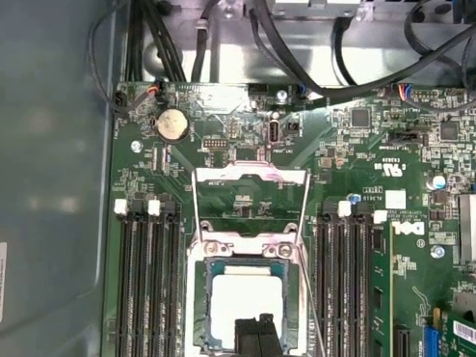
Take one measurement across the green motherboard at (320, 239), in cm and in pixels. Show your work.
Actual size ≈ 22.7 cm
Edges: (108, 232), (464, 244)
Size in pixels = √((464 − 108)² + (244 − 232)²) = 356 px
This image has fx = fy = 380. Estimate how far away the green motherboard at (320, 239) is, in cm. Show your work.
Distance from the camera = focal length × actual size / size in pixels = 380 × 22.7 / 356 = 24.2 cm
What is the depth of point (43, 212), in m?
0.171
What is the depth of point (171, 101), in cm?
25.4
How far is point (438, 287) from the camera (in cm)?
23.9
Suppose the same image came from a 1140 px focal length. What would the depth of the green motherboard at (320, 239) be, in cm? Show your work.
Distance from the camera = focal length × actual size / size in pixels = 1140 × 22.7 / 356 = 72.7 cm
